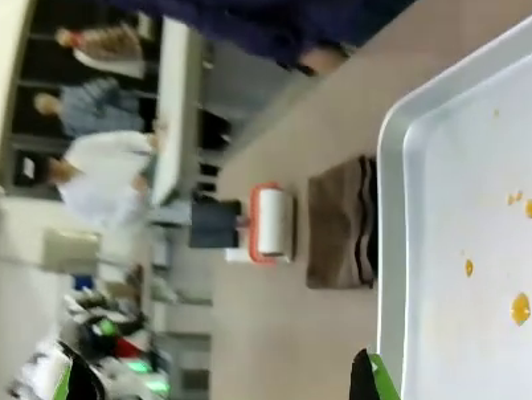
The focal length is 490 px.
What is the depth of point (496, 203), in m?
0.365
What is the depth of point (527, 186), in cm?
33.0
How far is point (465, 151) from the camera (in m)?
0.409
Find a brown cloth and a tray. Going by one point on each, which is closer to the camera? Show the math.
Brown cloth: at (342, 194), depth ≈ 61.3 cm
Tray: at (522, 118), depth ≈ 33.7 cm
Depths: 33.7 < 61.3
Answer: tray
